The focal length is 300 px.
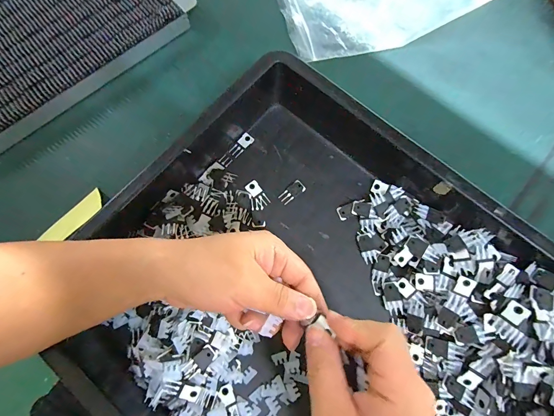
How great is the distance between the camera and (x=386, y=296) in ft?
1.072

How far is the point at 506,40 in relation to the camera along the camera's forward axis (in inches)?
17.69

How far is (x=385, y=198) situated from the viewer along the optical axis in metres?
0.346

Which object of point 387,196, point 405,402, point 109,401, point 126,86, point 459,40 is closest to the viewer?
point 405,402

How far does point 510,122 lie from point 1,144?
0.656 m

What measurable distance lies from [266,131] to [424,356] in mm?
306

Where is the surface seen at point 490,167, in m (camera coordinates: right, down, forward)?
(0.273, -0.051, 0.395)

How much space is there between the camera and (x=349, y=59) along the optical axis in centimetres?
42.4

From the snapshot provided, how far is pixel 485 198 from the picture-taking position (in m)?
0.293

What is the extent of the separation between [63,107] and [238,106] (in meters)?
0.232

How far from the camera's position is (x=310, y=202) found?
361 mm

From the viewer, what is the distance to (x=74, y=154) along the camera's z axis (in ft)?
1.258

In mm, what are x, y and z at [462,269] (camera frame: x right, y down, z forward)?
(185, 61, 308)

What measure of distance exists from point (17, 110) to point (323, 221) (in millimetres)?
394

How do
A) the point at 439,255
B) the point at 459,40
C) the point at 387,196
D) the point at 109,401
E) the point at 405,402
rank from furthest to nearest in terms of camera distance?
the point at 459,40
the point at 387,196
the point at 439,255
the point at 109,401
the point at 405,402

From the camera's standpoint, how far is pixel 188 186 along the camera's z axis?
1.074ft

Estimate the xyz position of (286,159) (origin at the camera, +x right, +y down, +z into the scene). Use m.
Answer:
(0.010, -0.060, 0.371)

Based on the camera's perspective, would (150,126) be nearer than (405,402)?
No

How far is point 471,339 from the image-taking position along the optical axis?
293 mm

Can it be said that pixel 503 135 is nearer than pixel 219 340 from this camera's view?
No

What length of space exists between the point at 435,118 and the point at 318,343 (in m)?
0.348

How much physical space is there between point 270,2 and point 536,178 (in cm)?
43.9
